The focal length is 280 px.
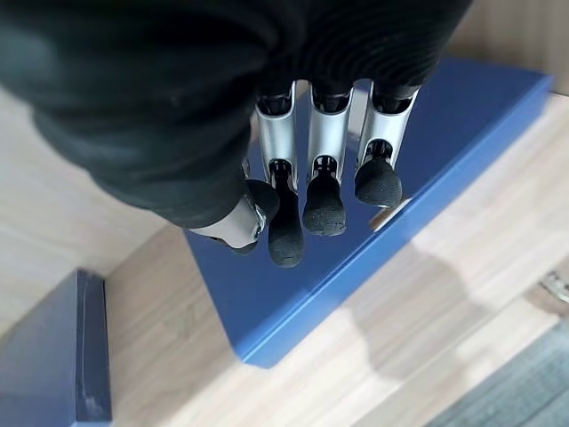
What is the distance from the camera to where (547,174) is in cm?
23.8

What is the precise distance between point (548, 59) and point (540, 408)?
558 mm

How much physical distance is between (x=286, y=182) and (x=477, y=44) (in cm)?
28.0

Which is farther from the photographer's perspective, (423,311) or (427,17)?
(423,311)

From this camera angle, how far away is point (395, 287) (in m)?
0.249

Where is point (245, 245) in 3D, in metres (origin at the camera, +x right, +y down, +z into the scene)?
(-0.011, 0.008, 0.119)

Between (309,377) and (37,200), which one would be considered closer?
(309,377)

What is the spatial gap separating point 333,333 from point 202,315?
0.495 ft

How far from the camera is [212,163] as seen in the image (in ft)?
0.201

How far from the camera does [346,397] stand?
223mm

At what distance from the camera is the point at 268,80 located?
2.97 inches

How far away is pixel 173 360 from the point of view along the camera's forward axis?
30.8 centimetres

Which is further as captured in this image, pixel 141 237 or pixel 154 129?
pixel 141 237

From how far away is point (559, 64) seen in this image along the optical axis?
0.221m

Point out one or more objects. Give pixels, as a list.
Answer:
- blue folder (417,170)

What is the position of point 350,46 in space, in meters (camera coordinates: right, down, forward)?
(0.019, -0.043, 0.066)

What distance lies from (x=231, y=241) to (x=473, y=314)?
21.6cm

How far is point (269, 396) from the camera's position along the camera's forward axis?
24.6cm
